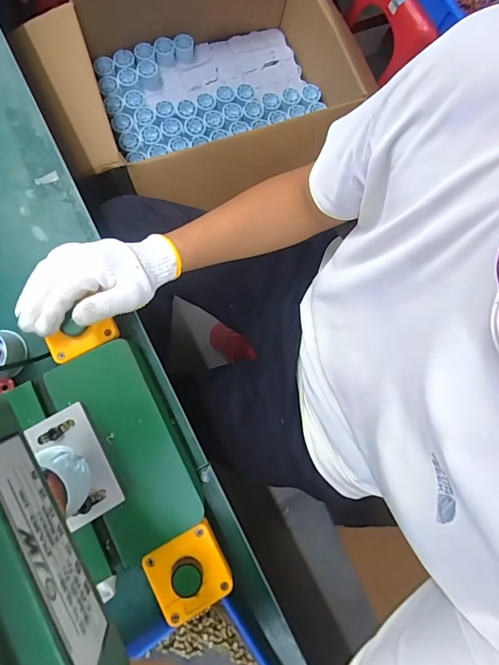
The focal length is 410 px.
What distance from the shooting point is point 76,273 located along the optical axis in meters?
0.38

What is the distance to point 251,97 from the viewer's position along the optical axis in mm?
1011

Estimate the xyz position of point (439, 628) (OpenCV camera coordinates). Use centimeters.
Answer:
(12.2, 18.9, 31.4)

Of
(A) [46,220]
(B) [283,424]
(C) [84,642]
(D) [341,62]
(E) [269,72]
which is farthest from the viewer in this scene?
(E) [269,72]

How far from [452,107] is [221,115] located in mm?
884

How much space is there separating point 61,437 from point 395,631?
0.31 meters

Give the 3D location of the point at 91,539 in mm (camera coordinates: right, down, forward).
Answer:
(-145, 180, 393)

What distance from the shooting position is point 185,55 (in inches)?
40.32

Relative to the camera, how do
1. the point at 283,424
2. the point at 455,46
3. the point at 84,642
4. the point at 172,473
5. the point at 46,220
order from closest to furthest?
the point at 84,642
the point at 455,46
the point at 172,473
the point at 46,220
the point at 283,424

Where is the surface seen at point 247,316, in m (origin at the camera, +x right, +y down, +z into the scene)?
(-0.006, -0.034, 0.667)

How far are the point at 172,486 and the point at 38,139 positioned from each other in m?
0.44

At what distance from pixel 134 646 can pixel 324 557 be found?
895 millimetres

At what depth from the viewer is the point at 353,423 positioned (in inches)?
21.77

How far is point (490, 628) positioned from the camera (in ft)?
0.89

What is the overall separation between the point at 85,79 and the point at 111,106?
0.12m

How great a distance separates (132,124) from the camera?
0.97m

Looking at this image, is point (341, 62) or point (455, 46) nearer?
point (455, 46)

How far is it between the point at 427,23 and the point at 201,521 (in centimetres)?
112.1

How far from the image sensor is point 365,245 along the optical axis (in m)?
0.40

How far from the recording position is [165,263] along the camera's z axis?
0.45 meters

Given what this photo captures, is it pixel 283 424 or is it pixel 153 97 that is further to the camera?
pixel 153 97

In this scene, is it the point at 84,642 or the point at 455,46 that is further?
the point at 455,46

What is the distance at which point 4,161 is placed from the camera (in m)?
0.47
